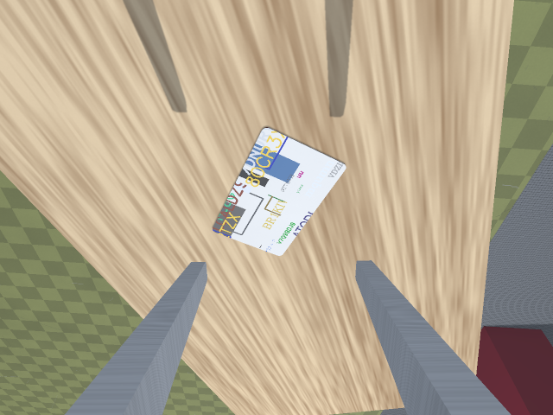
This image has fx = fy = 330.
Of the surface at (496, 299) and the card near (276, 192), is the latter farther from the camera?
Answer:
no
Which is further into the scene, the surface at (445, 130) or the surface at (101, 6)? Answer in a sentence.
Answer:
I think the surface at (445, 130).
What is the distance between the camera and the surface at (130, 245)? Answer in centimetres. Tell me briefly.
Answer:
Estimated at 23.6 cm.
